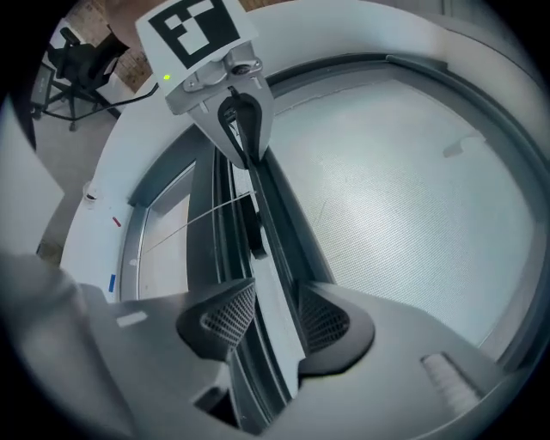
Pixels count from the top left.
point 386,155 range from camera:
0.187 m
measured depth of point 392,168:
0.175 m
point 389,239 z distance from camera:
0.145 m
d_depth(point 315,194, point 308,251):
0.096 m
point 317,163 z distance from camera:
0.234 m
